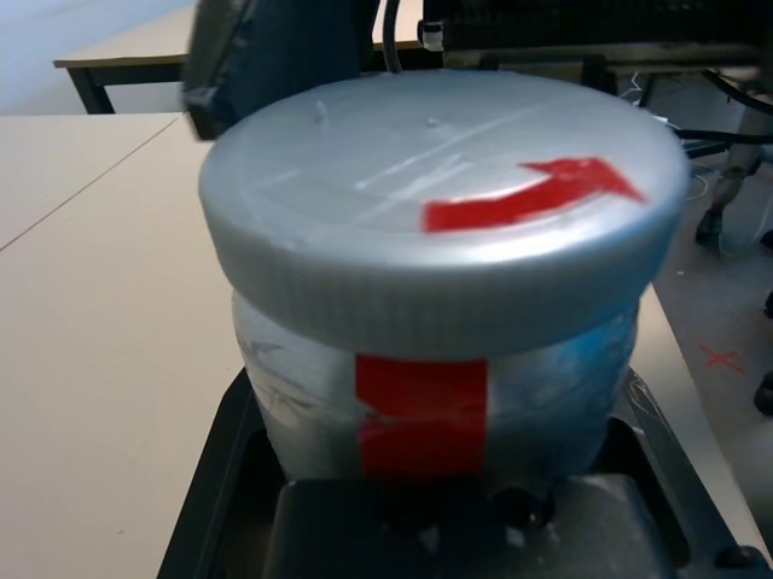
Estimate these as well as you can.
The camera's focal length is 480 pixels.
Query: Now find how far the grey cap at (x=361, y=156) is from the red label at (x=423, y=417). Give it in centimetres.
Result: ~4 cm
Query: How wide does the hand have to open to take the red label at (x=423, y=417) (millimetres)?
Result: ~15 mm
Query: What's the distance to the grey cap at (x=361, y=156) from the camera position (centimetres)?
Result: ~6 cm
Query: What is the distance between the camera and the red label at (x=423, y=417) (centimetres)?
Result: ~6 cm
